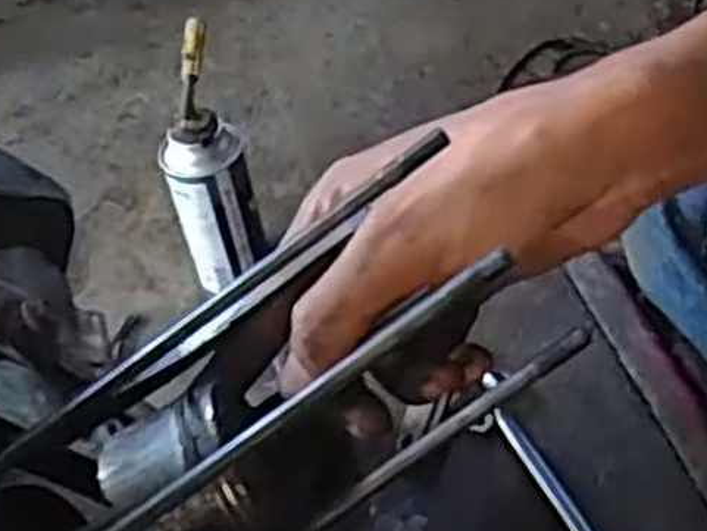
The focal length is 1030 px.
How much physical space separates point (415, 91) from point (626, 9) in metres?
0.258

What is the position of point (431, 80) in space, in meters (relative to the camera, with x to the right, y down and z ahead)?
(0.085, -0.201, 1.102)

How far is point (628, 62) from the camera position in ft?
1.020

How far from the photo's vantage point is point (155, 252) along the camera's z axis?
3.312ft

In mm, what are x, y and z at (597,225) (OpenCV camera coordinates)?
(79, -13, 329)

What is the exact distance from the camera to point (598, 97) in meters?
0.304

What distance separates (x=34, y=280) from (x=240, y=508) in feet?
0.573

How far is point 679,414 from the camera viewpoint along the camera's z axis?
1.529 ft

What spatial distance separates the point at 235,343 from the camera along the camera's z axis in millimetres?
347

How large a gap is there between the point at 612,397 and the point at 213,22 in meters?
0.908

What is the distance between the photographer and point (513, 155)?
0.298 metres

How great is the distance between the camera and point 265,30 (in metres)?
1.223

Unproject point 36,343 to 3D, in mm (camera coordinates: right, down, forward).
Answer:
(-114, 26, 396)

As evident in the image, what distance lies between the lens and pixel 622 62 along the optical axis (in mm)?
313

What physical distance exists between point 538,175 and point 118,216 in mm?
792

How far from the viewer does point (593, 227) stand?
32.9 centimetres
